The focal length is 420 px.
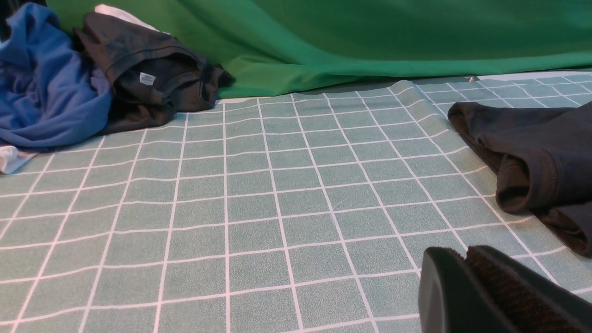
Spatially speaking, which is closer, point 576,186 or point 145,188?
point 576,186

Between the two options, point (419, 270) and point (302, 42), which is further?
point (302, 42)

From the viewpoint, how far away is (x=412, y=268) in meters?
0.311

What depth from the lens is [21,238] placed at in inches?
13.64

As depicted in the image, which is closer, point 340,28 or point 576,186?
point 576,186

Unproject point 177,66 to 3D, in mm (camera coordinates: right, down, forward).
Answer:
(-156, -136, 544)

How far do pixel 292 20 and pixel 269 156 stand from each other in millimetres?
227

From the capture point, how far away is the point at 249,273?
0.310m

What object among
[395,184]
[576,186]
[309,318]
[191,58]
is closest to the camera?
[309,318]

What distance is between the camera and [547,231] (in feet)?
1.118

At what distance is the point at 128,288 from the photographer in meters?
0.299

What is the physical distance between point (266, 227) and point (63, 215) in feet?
0.595

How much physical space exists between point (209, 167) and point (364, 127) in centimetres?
18.8

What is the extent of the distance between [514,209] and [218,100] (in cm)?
38.4

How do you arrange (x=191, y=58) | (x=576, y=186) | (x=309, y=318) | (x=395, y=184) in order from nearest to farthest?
1. (x=309, y=318)
2. (x=576, y=186)
3. (x=395, y=184)
4. (x=191, y=58)

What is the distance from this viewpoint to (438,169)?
1.370 ft

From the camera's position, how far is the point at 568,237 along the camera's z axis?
12.91 inches

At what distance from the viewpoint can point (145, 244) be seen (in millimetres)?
337

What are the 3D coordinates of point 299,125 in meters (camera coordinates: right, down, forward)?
(0.002, -0.056, 0.505)

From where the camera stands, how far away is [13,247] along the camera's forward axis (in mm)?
337

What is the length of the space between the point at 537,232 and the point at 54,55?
535 millimetres

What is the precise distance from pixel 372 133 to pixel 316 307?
251 mm

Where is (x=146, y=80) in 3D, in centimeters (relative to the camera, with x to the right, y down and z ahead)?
(-18.6, -11.2, 51.5)
